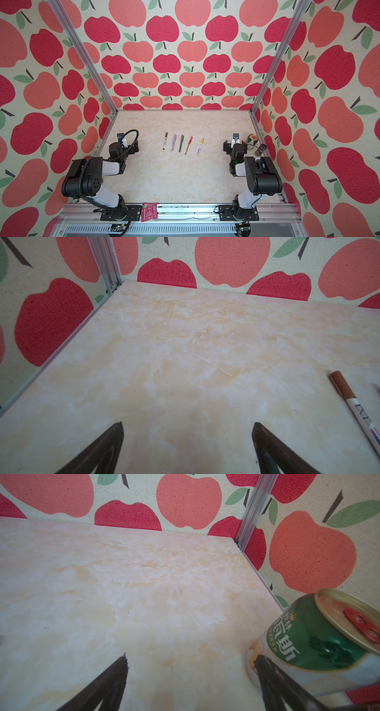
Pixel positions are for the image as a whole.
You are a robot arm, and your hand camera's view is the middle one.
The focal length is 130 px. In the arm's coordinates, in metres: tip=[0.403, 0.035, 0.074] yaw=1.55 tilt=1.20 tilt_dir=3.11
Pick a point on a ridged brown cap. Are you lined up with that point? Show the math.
Ridged brown cap: pixel (342, 387)
Spot straight below the gripper: (184, 446)
Error right in the image ≈ 0.230 m
Error up in the image ≈ 0.067 m
Image right, in the arm's axes = (cos(yaw), sin(yaw)) = (cos(1.55), sin(1.55)) = (0.021, 1.000)
Image up, in the arm's axes = (-sin(yaw), cos(yaw)) = (-1.000, 0.021)
Move = error right × image right + error up × image up = 0.230 × (0.021, 1.000) + 0.067 × (-1.000, 0.021) = (-0.062, 0.231) m
New position = tip + move = (0.403, 0.035) + (-0.062, 0.231) = (0.341, 0.266) m
Length of the move = √((-0.062)² + 0.231²) = 0.239 m
Lined up (within 0.02 m)? 0.239 ≥ 0.02, so no
